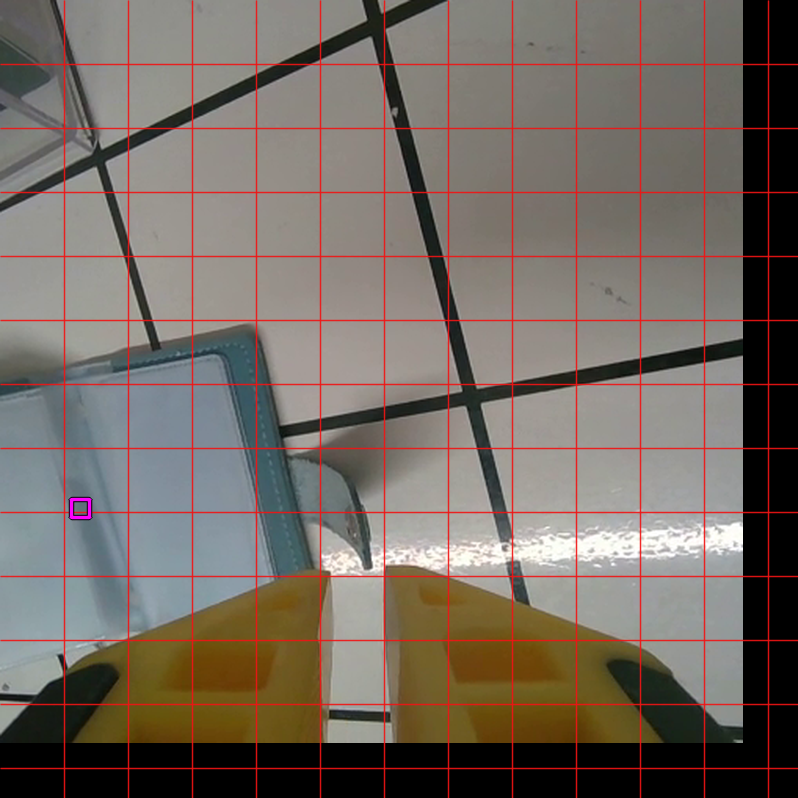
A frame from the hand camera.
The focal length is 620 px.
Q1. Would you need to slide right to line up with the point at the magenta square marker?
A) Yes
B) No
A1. B

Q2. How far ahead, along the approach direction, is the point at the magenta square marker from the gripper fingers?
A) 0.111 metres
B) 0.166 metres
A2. A

